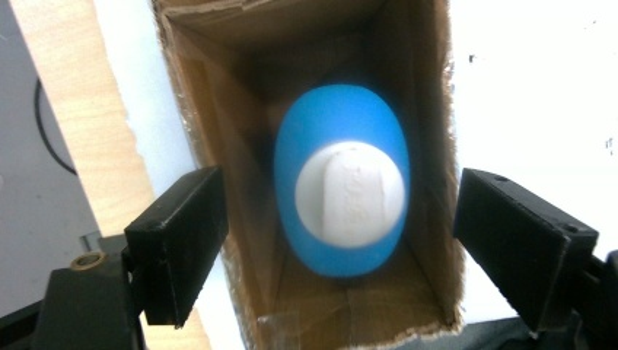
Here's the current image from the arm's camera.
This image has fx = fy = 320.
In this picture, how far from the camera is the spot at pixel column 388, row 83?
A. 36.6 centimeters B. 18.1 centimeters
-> B. 18.1 centimeters
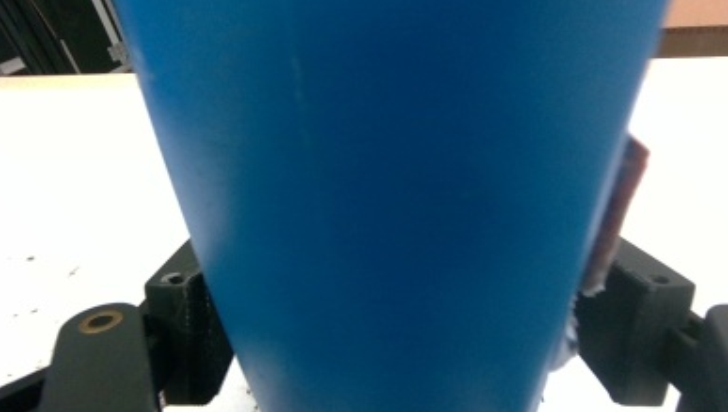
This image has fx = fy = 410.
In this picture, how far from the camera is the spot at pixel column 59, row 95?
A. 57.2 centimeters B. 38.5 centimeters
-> B. 38.5 centimeters
